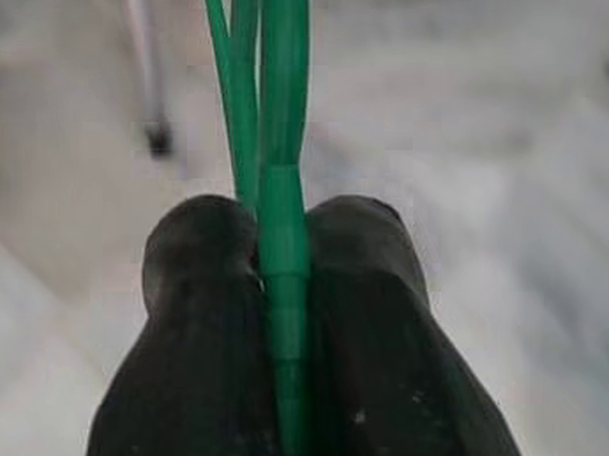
| the spot at (149, 334) distance to camera | 6.9 centimeters |
| the spot at (477, 142) to the spot at (150, 89) straight line | 35.7 centimeters |
| depth to the spot at (537, 191) | 78.1 centimeters |
| the spot at (150, 89) range from camera | 73.3 centimeters |
